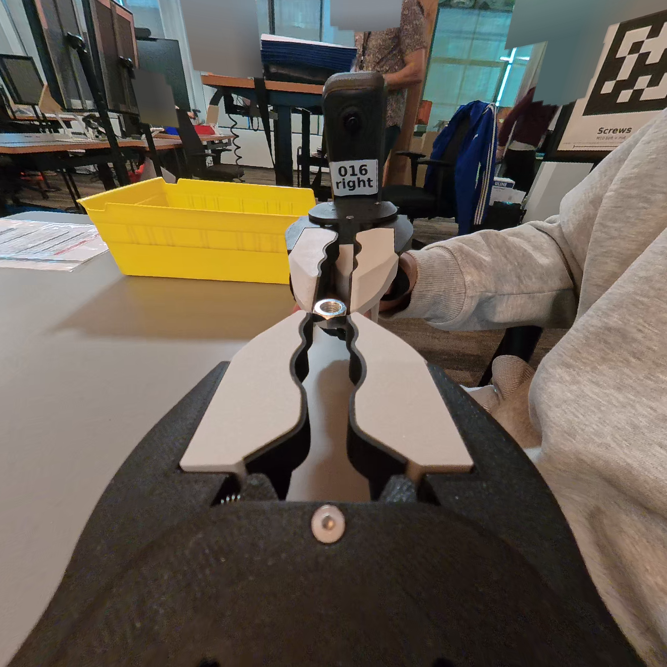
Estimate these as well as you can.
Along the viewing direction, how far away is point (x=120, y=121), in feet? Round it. 11
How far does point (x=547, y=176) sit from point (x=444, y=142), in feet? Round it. 4
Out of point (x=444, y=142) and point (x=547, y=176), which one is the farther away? point (x=547, y=176)
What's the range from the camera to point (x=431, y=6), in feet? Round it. 6
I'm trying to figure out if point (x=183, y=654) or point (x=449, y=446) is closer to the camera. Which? point (x=183, y=654)
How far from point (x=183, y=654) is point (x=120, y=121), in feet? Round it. 17
